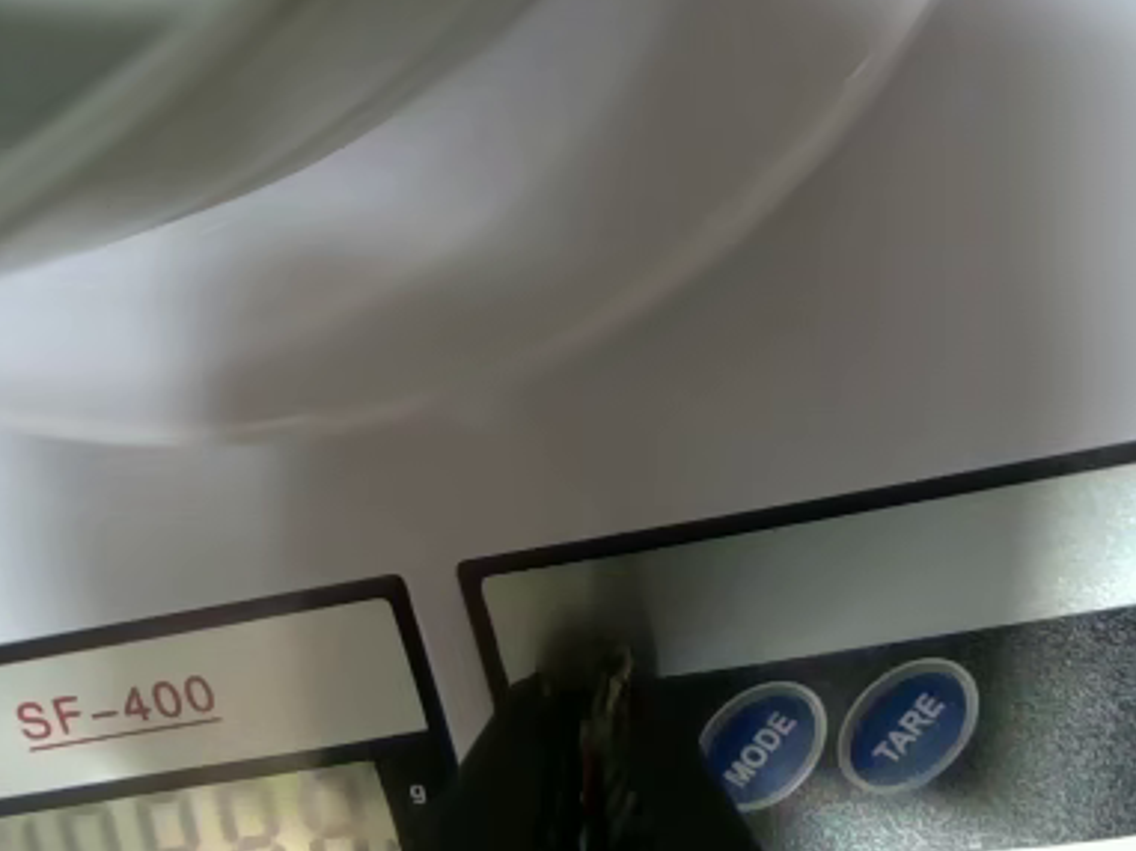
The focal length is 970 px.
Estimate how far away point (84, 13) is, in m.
0.080
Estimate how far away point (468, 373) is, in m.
0.089
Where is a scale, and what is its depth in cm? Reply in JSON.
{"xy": [884, 477], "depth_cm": 8.7}
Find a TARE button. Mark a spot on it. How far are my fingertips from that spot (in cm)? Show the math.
Where the fingertips would meet: pixel (580, 741), depth: about 9.5 cm
TARE button: pixel (917, 709), depth: about 9.1 cm
Ahead = object depth - fingertip depth = 9.1 - 9.5 = -0.4 cm
Right of the fingertips: about 3.2 cm
Down from the fingertips: about -0.4 cm
Straight-line distance = sqrt(ahead^2 + right^2 + down^2) = sqrt((-0.4)^2 + 3.2^2 + (-0.4)^2) = 3.2 cm
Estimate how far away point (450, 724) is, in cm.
9.7
